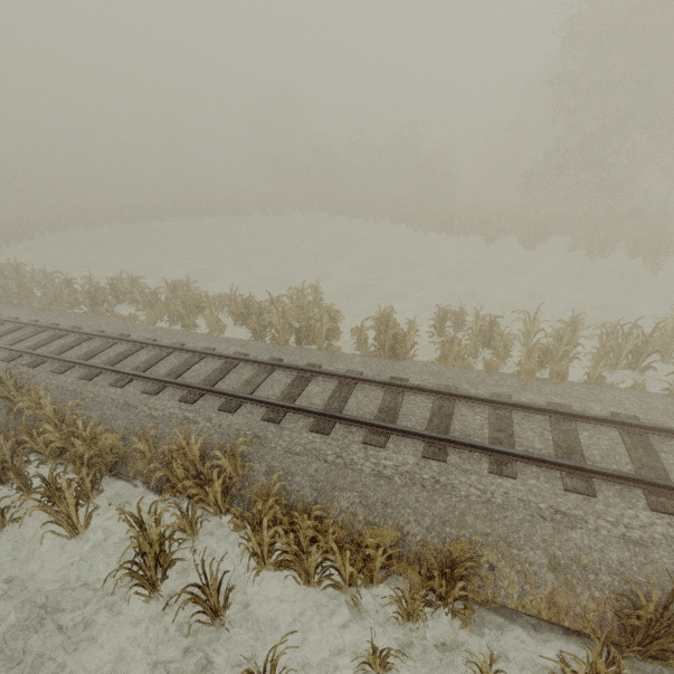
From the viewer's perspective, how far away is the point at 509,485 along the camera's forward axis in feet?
20.8

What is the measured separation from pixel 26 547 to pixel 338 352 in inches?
318

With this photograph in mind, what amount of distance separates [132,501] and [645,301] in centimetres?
1928

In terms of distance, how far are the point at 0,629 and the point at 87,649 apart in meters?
1.64

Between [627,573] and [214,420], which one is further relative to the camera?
[214,420]

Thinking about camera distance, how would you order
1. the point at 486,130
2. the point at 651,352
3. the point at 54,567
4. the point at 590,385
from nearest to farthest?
the point at 54,567 → the point at 590,385 → the point at 651,352 → the point at 486,130

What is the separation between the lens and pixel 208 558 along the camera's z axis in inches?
262

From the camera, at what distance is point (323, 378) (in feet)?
31.6

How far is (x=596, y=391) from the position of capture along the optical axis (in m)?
8.67

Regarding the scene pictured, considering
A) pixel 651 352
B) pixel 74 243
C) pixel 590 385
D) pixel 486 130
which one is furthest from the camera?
pixel 486 130

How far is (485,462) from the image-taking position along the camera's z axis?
22.4ft

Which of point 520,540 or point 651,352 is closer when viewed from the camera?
point 520,540

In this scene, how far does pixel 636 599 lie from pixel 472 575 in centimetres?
212

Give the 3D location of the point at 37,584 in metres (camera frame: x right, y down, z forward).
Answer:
(-5.33, 4.39, 6.41)

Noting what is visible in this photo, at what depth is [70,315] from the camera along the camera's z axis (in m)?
15.1

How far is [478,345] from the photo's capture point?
10890mm

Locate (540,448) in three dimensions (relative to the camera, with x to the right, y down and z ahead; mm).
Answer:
(4008, 2200, 7025)

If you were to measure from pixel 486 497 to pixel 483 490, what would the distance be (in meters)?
0.14

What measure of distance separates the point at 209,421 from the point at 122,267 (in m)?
21.9

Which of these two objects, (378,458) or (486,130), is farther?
(486,130)

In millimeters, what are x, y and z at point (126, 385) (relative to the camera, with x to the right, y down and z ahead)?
(-5809, 1324, 9929)

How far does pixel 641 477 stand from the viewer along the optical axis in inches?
238
